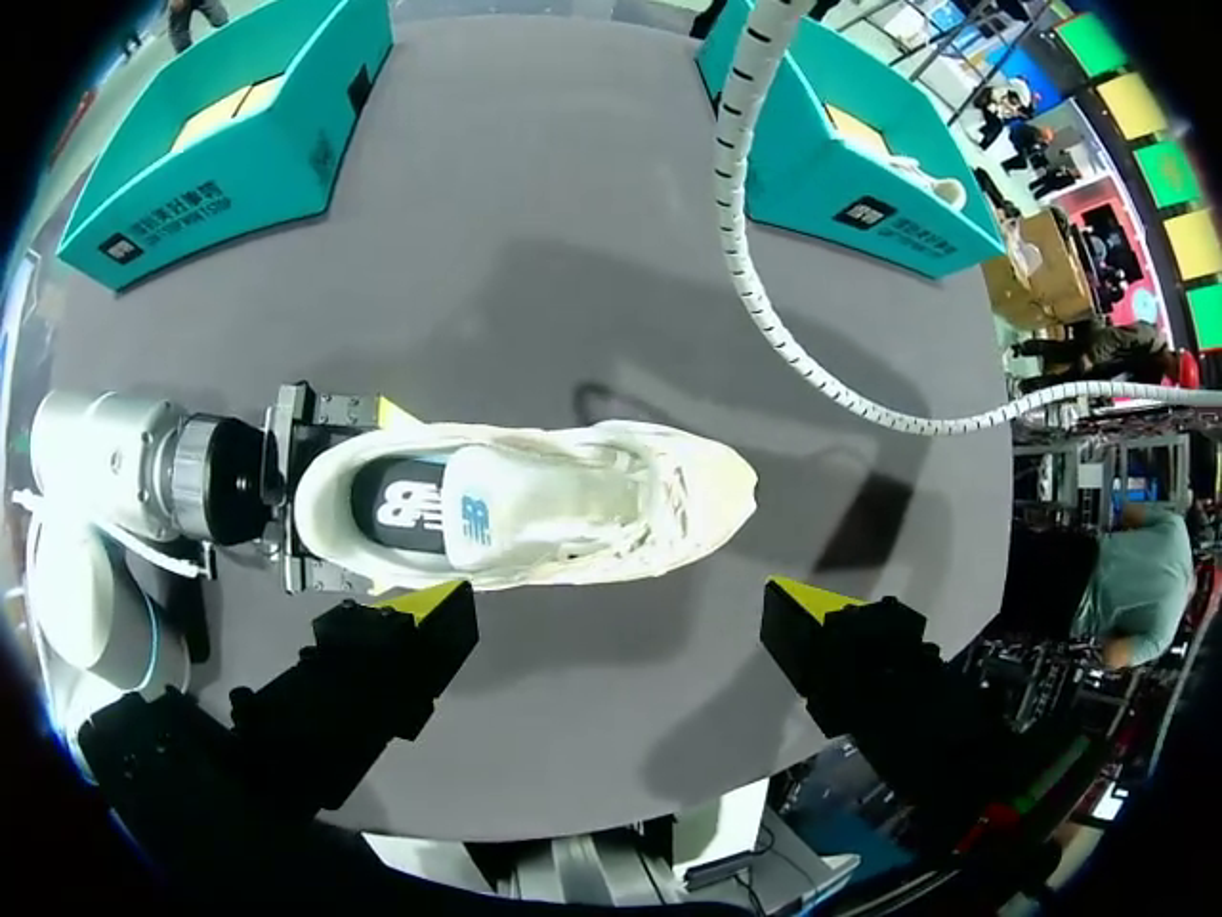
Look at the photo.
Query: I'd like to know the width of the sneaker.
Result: Probably around 81 mm.
